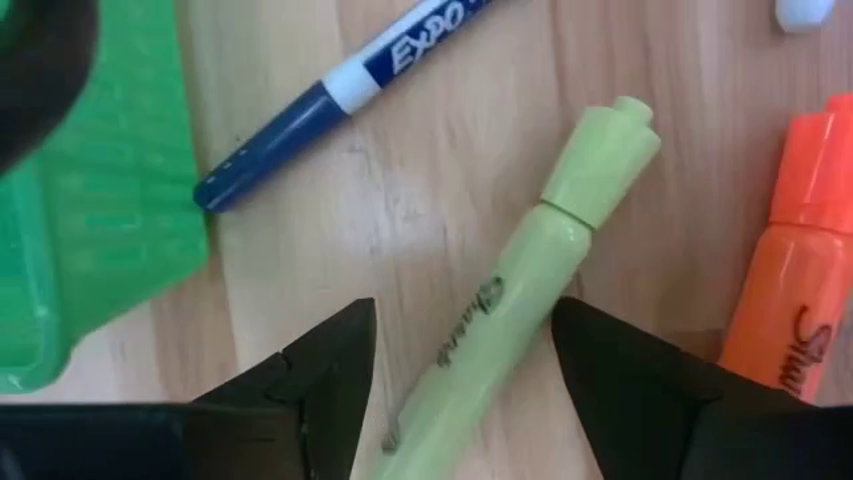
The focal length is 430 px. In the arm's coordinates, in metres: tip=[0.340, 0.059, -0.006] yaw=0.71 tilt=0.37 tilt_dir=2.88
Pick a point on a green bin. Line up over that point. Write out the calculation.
Green bin: pixel (100, 199)
Where the gripper would land: (469, 319)
Error right in the image ≈ -0.065 m
Error up in the image ≈ 0.029 m
Image right, in the arm's axes = (cos(yaw), sin(yaw)) = (cos(0.71), sin(0.71)) = (0.758, 0.652)
Image up, in the arm's axes = (-sin(yaw), cos(yaw)) = (-0.652, 0.758)
Move = error right × image right + error up × image up = -0.065 × (0.758, 0.652) + 0.029 × (-0.652, 0.758) = (-0.068, -0.020) m
Goal = tip + move = (0.340, 0.059) + (-0.068, -0.020) = (0.272, 0.039) m
Distance to move = √((-0.068)² + (-0.020)²) = 0.071 m
Lined up before the move (within 0.02 m)? 0.071 ≥ 0.02, so no
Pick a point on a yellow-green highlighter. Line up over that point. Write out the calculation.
Yellow-green highlighter: pixel (515, 300)
Where the gripper would land: (469, 319)
Error right in the image ≈ 0.012 m
Error up in the image ≈ 0.007 m
Image right, in the arm's axes = (cos(yaw), sin(yaw)) = (cos(0.71), sin(0.71)) = (0.758, 0.652)
Image up, in the arm's axes = (-sin(yaw), cos(yaw)) = (-0.652, 0.758)
Move = error right × image right + error up × image up = 0.012 × (0.758, 0.652) + 0.007 × (-0.652, 0.758) = (0.005, 0.013) m
Goal = tip + move = (0.340, 0.059) + (0.005, 0.013) = (0.345, 0.072) m
Distance to move = √(0.005² + 0.013²) = 0.014 m
Lined up before the move (within 0.02 m)? 0.014 < 0.02, so yes
